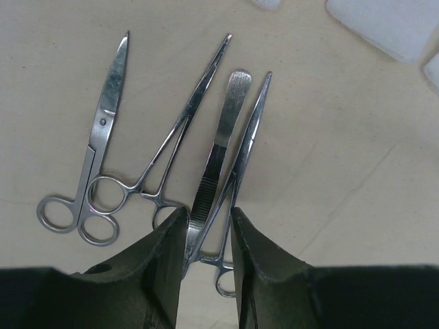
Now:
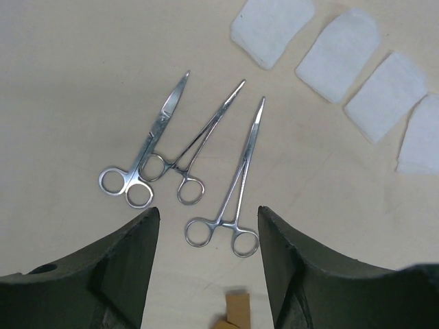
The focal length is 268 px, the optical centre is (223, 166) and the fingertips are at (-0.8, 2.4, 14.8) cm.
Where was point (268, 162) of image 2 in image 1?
[283, 171]
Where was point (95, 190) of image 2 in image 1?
[38, 226]
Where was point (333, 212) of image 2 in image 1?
[392, 234]
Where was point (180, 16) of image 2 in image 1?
out of view
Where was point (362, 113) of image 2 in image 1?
out of view
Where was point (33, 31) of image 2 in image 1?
out of view
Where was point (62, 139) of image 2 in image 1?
out of view
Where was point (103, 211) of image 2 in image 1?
[57, 250]
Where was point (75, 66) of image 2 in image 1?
out of view
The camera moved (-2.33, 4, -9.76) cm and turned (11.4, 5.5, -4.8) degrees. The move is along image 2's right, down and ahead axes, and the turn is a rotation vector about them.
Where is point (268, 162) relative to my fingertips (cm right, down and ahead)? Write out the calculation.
In image 1: (283, 171)
Lens distortion: small
Corrected for the turn = (283, 171) rotated by (-11.4, -5.5, 4.8) degrees = (255, 229)
Shift in y = 229 − 162 = 67 px
Pixels from centre = 229 − 166 = 63 px
Depth = (focal length × move down − pixels from centre × move ahead) / shift = (268 × 4 − 63 × (-9.76)) / 67 = (1072 − (-614.88)) / 67 = 1686.88 / 67 = 25.2 cm
Right of the camera = (x − centre x) × depth / focal length = (268 − 223) × 25.2 / 268 = 4.2 cm
Down from the camera = (y − centre y) × depth / focal length = (162 − 166) × 25.2 / 268 = -0.4 cm
From the fingertips = (right, down, depth) − fingertips = (4.2, -0.4, 25.2) − (-0.8, 2.4, 14.8) = (5.0, -2.8, 10.4) cm
Between the fingers? no
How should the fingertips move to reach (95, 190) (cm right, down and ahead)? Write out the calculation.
In image 1: (38, 226)
Lens distortion: small
Corrected for the turn = (38, 226) rotated by (-11.4, -5.5, 4.8) degrees = (-25, 273)
Shift in x = -25 − 95 = -120 px
Pixels from centre = -25 − 223 = -248 px
Depth = (focal length × move right − pixels from centre × move ahead) / shift = (268 × (-2.33) − (-248) × (-9.76)) / (-120) = (-624.44 − 2420.48) / (-120) = -3044.92 / (-120) = 25.4 cm
Right of the camera = (x − centre x) × depth / focal length = (95 − 223) × 25.4 / 268 = -12.1 cm
Down from the camera = (y − centre y) × depth / focal length = (190 − 166) × 25.4 / 268 = 2.3 cm
From the fingertips = (right, down, depth) − fingertips = (-12.1, 2.3, 25.4) − (-0.8, 2.4, 14.8) = (-11.3, -0.1, 10.6) cm
Between the fingers? no
